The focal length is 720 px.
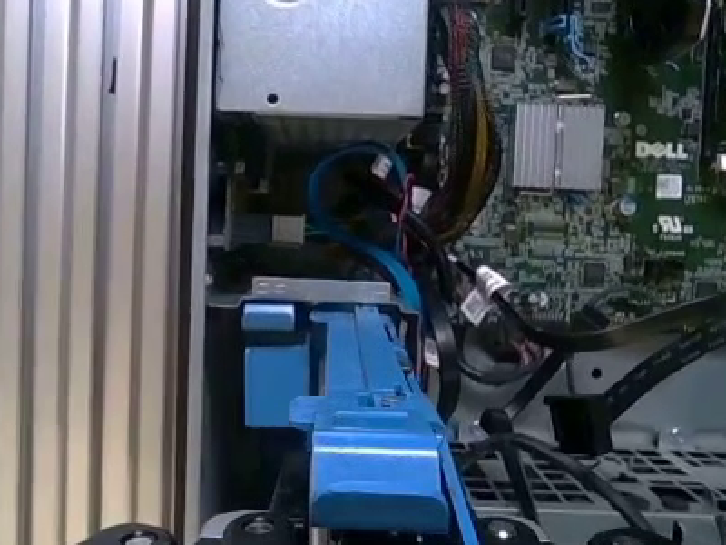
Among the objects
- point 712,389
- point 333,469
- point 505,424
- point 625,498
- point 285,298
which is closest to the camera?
point 333,469

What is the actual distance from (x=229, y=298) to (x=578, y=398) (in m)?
0.111

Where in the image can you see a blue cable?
[358,178]

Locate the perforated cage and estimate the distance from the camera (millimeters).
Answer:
[667,478], 343 millimeters

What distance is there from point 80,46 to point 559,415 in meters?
0.310

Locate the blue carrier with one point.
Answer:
(374,478)

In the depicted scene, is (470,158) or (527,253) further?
(527,253)

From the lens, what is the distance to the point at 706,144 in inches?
14.38

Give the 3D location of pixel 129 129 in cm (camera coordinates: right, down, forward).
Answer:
(-12.4, -7.5, 36.9)

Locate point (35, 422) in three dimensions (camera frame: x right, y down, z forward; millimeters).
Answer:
(-177, 81, 374)

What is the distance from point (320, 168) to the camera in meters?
0.283

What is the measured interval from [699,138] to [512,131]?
9.5cm

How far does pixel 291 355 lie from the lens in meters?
0.227

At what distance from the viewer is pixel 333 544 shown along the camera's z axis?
110 millimetres

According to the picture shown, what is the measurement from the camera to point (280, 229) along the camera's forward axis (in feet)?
0.896

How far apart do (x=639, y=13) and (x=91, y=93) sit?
271mm

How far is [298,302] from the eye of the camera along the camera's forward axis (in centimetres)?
22.6

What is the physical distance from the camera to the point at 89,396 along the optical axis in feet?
1.231

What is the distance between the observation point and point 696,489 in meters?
0.328

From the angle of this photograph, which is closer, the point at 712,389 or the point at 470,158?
the point at 470,158
